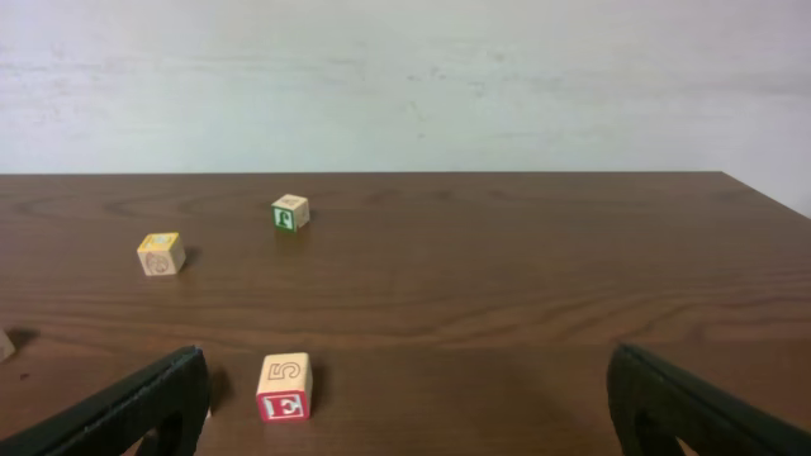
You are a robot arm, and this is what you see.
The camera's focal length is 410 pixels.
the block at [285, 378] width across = 0.033 metres.
